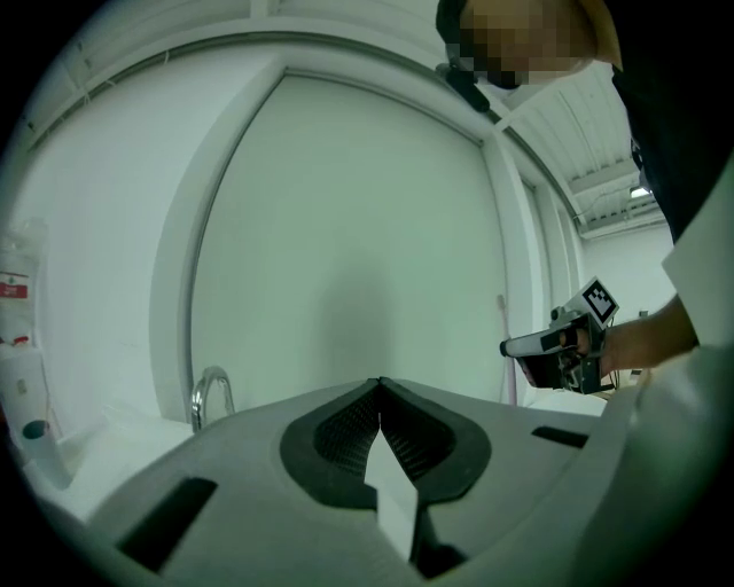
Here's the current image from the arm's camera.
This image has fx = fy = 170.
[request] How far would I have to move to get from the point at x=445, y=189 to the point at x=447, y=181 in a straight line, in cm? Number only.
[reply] 7.7
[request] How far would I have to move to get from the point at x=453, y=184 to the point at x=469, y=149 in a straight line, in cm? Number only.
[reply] 57.3
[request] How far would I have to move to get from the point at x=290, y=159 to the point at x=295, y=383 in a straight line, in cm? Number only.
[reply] 82.7
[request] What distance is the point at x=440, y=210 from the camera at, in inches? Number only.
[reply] 30.6
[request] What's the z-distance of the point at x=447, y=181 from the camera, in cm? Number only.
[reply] 82.8
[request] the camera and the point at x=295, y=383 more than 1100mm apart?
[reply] No
